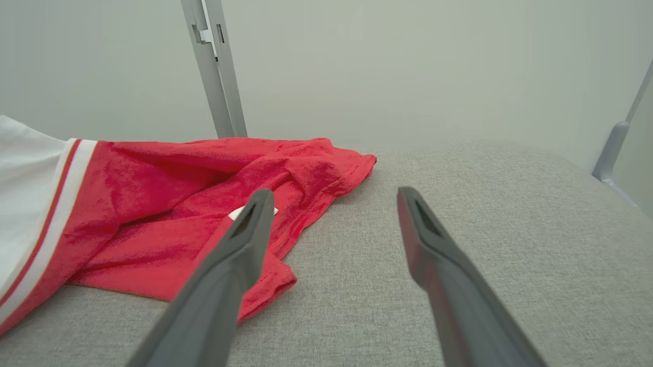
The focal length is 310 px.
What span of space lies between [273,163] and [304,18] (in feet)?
1.46

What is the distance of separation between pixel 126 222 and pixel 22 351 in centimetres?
11.1

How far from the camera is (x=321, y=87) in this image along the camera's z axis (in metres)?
0.68

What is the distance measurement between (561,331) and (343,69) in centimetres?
58.9

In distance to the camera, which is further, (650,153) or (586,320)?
(650,153)

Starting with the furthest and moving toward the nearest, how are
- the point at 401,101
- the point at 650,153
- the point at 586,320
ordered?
the point at 650,153 > the point at 401,101 > the point at 586,320

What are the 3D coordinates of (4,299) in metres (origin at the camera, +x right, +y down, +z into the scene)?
(-0.208, 0.075, 0.188)

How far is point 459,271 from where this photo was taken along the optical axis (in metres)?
0.07

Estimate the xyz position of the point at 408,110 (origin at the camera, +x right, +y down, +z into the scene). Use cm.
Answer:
(19.4, -17.0, 71.8)

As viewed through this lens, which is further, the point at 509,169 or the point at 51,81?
the point at 51,81

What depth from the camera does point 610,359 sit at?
180 millimetres

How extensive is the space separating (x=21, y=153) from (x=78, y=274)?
0.332 feet

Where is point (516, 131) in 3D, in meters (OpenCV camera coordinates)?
(0.471, -0.129, 0.754)

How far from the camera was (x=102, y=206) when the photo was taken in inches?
9.24

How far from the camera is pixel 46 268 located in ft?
0.66

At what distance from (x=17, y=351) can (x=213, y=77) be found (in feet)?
1.96

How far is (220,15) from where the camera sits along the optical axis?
59.5 centimetres

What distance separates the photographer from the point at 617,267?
0.24 metres

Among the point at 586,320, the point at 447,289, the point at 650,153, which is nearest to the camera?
the point at 447,289

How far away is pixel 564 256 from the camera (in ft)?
0.81

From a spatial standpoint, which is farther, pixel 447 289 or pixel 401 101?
pixel 401 101

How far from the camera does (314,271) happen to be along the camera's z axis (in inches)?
9.40

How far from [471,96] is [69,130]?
3.188 ft
